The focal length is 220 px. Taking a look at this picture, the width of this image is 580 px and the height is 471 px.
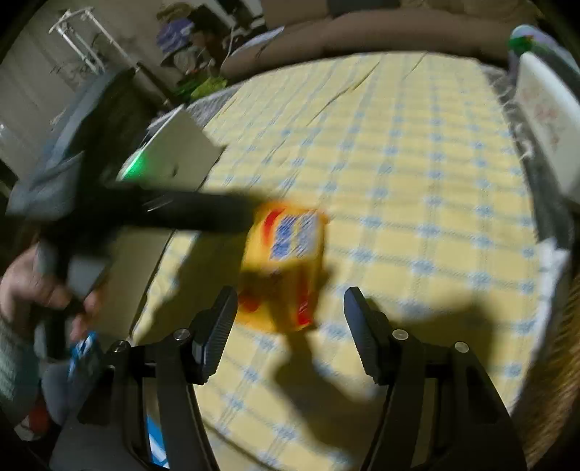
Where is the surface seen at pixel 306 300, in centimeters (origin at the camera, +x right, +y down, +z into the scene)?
(1.3, 4.5, 14.7)

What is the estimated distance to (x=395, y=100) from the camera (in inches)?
8.80

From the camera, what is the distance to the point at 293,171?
23.1cm

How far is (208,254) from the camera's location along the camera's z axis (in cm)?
22.7

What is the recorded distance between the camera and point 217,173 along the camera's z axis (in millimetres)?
296

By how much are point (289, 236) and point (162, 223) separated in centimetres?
10.5

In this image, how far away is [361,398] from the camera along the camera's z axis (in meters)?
0.110

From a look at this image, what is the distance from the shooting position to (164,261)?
257 mm

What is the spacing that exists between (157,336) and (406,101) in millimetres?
406

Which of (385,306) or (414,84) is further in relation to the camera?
(414,84)

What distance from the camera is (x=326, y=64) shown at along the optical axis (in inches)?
13.71

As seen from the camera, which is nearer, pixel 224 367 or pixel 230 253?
pixel 224 367

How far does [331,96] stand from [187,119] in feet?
0.677

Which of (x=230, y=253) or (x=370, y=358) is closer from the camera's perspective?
(x=370, y=358)

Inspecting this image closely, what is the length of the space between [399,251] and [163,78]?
218.8cm

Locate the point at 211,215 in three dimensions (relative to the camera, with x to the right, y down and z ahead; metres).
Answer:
(-0.030, -0.007, 0.084)

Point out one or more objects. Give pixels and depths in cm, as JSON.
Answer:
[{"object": "pale flat board", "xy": [173, 159], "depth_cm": 25.4}, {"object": "packet", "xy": [286, 261], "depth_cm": 15.8}]

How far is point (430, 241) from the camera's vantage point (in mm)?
140
